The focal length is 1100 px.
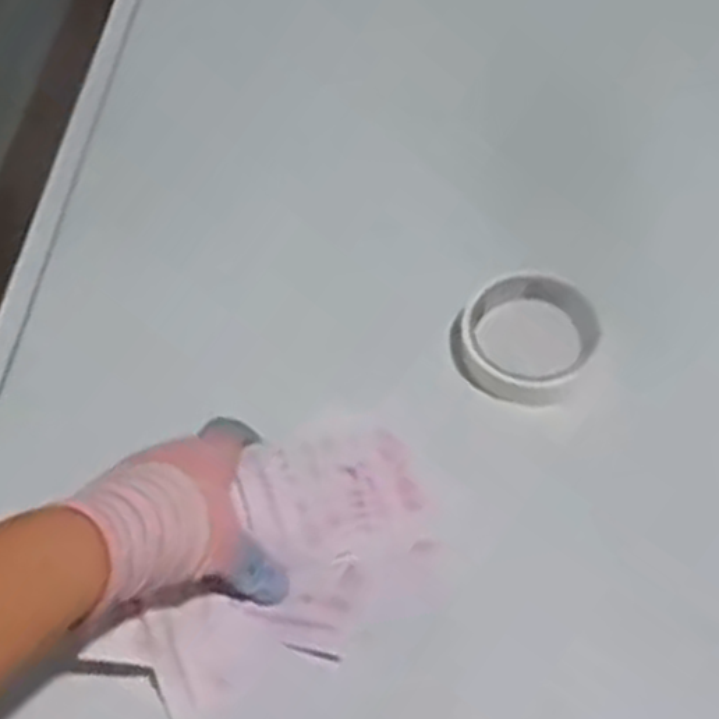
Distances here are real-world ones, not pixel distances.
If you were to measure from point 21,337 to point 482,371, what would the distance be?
0.284 m

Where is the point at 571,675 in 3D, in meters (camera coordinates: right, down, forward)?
(0.121, 0.180, 0.611)

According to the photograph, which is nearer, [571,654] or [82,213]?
[571,654]

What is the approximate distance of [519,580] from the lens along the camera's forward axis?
633mm

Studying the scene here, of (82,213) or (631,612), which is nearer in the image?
(631,612)

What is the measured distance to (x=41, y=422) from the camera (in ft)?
2.222

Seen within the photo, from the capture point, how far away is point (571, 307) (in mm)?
687

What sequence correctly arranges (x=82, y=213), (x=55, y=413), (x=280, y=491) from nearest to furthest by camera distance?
1. (x=280, y=491)
2. (x=55, y=413)
3. (x=82, y=213)

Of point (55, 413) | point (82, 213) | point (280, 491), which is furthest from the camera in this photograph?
point (82, 213)

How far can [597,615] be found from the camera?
24.40 inches

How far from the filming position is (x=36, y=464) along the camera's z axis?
664 millimetres

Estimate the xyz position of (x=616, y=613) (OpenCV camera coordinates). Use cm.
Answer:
(14.8, 14.7, 61.8)

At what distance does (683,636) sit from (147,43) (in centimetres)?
59.1

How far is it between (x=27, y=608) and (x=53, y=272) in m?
0.349

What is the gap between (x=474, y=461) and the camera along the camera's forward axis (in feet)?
2.139

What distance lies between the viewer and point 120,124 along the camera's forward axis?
0.828 m

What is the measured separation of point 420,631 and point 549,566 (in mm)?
84

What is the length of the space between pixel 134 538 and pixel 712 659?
32.7cm

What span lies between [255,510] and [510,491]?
0.156 meters

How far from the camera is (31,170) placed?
2.552 ft

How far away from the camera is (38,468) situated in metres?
0.662

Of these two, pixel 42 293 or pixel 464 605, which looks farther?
pixel 42 293

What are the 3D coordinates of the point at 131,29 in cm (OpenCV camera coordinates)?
(-17.2, -25.2, 88.1)
